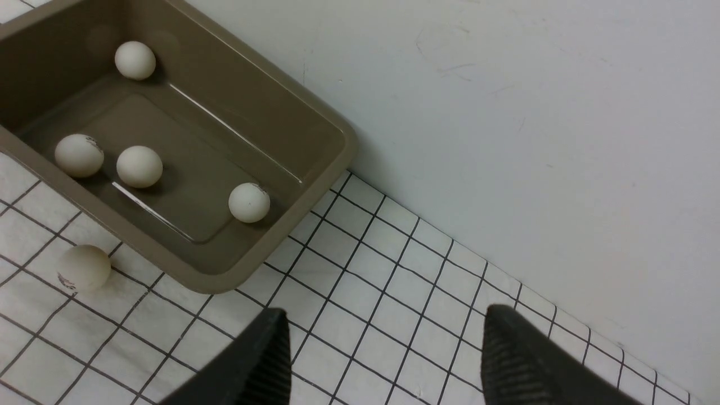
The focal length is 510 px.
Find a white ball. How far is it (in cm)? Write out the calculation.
Position in the image: (133, 54)
Endpoints: (135, 41), (135, 79)
Apparent size = 79 - 41 = 38 px
Physical size ≈ 3.9 cm
Distance from the camera = focal length · physical size / apparent size = 510 · 3.9 / 38 = 52.3 cm
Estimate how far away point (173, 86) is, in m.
0.573
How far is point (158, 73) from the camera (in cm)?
57.1
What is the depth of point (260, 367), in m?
0.092
